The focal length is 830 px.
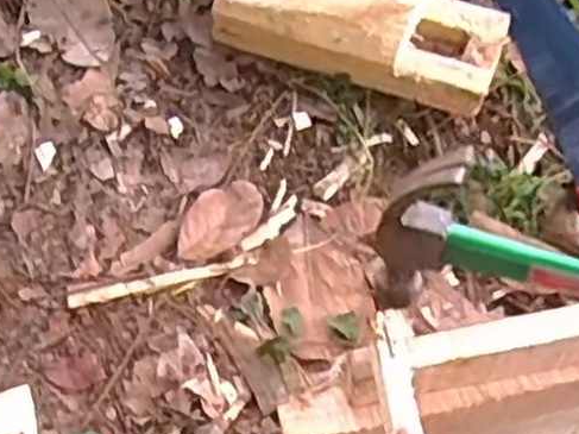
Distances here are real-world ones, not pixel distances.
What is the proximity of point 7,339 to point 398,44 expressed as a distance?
1.421 ft

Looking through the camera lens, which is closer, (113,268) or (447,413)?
(447,413)

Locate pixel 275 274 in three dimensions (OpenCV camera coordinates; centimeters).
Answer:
(-1.3, 4.9, 72.5)

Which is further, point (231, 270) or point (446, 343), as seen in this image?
point (231, 270)

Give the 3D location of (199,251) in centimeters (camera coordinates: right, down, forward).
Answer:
(-8.0, 3.0, 73.0)

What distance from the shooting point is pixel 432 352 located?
0.468 meters

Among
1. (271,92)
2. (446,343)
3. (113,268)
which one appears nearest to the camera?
(446,343)

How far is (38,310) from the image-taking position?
70.4 centimetres

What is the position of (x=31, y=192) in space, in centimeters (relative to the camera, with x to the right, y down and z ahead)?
(-23.9, -2.2, 74.5)

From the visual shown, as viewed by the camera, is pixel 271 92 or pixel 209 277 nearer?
pixel 209 277

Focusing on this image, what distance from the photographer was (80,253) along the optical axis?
726 mm

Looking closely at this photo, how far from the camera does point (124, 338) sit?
0.702 meters

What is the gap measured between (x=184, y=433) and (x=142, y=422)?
0.036m

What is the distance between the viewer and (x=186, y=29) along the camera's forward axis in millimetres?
819

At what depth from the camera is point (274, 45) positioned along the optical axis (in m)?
0.788

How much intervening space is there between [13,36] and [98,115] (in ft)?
0.438

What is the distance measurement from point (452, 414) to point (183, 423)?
25.0 centimetres

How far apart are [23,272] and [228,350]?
19.4cm

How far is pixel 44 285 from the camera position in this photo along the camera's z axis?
713 mm

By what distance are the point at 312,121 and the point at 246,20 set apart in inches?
4.49

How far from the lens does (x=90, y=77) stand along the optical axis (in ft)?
2.596

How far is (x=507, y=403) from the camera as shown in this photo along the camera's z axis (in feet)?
1.672

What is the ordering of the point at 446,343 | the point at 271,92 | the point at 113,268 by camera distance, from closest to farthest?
the point at 446,343, the point at 113,268, the point at 271,92
